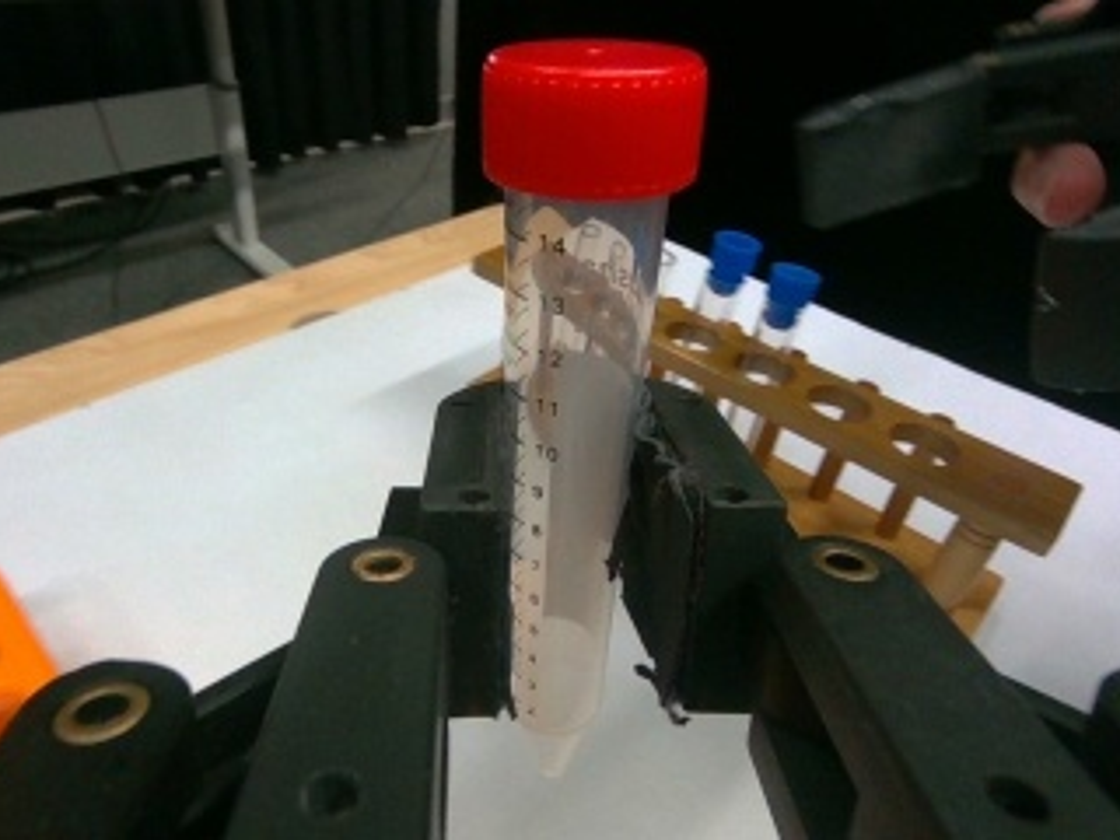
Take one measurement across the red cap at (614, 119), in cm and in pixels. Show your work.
Real size ≈ 1.8 cm
Endpoints: (484, 119), (701, 119)
Apparent size = 701 − 484 = 217 px
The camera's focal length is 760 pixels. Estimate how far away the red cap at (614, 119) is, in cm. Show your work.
Depth = focal length × real size ÷ apparent size = 760 × 1.8 ÷ 217 = 6.3 cm
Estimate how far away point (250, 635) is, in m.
0.278
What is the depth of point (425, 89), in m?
2.529
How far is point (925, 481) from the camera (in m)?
0.240
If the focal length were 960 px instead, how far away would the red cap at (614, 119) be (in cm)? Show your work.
Depth = focal length × real size ÷ apparent size = 960 × 1.8 ÷ 217 = 8.0 cm
